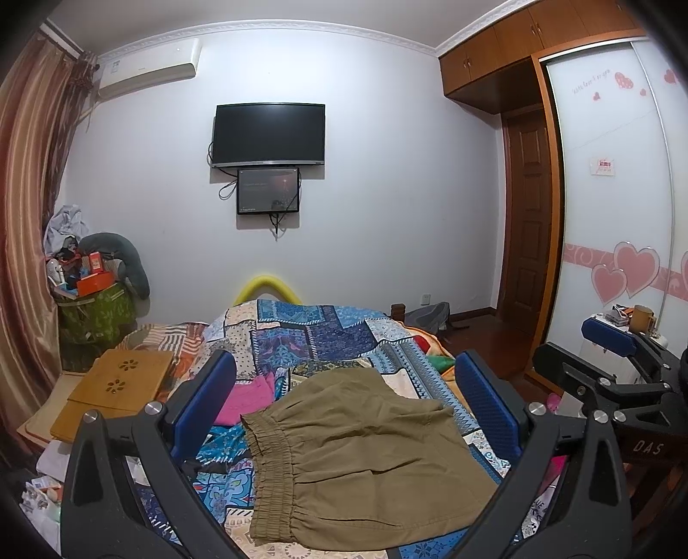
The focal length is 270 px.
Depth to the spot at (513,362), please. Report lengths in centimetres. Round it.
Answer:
154 cm
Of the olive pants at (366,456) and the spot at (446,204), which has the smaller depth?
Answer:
the olive pants at (366,456)
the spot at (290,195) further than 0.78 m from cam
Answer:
yes
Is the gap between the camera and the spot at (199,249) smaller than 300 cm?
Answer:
yes
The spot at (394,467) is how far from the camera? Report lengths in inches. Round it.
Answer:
12 in
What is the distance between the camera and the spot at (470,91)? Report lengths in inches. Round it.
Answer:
62 in
